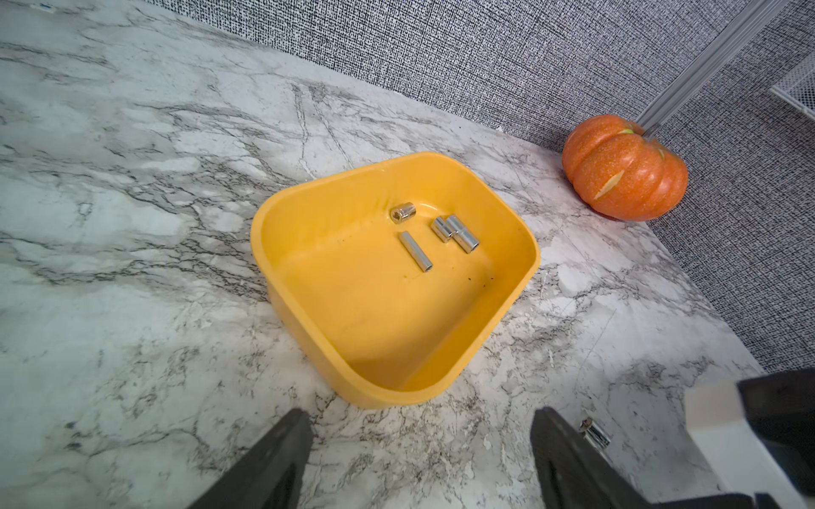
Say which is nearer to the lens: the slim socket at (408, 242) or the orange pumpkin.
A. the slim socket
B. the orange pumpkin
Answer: A
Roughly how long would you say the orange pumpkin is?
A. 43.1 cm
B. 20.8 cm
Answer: B
